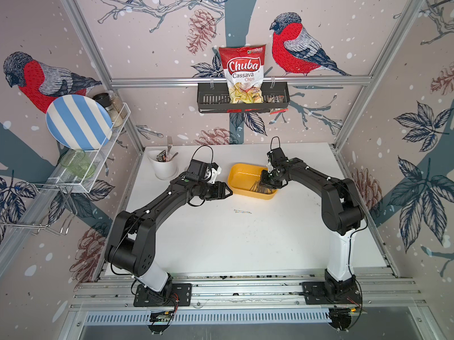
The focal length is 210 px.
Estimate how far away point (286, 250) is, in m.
0.859
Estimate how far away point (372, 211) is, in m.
0.992
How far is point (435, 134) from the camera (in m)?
0.680
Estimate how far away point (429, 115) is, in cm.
69.7
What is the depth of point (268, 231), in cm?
90.9
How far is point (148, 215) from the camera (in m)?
0.491
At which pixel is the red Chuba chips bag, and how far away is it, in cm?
(245, 82), 85.2 cm
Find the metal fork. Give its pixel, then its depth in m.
(168, 139), 1.073 m
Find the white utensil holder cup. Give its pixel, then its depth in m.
(164, 169), 1.019 m
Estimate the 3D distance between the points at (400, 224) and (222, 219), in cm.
72.7
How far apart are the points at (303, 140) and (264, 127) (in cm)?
25.8
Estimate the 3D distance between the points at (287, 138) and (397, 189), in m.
0.582
